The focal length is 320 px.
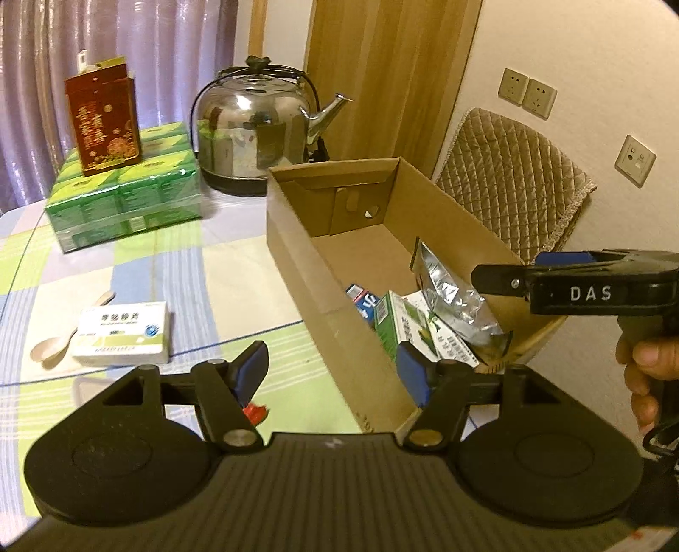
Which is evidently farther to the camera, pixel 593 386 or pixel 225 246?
pixel 593 386

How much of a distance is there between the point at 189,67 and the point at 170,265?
1.046 metres

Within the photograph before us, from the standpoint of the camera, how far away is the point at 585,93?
1.475 ft

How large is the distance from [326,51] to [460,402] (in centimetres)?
61.6

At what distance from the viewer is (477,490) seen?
0.047 meters

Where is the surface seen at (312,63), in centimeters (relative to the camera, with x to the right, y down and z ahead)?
(-5.9, -41.1, 48.0)

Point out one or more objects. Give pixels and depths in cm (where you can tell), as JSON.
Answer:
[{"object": "bench", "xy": [238, 271], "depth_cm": 40.5}, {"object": "white pill box", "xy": [123, 336], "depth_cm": 27.8}, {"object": "carton", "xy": [297, 263], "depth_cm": 32.3}, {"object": "spoon", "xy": [51, 350]}]

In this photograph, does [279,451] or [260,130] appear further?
[260,130]

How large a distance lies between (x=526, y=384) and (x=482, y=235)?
314 millimetres

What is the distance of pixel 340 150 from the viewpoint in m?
0.668

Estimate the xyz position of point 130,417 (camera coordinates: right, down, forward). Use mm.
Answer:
(-53, 33, 61)

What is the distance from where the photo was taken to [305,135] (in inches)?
19.08

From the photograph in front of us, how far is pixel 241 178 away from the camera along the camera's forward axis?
0.480 m

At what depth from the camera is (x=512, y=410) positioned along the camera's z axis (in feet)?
0.229

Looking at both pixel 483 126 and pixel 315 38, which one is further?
pixel 483 126

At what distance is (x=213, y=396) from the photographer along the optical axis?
7.9cm

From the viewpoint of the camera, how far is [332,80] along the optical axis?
526 millimetres

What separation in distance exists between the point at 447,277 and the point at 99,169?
1.687 ft
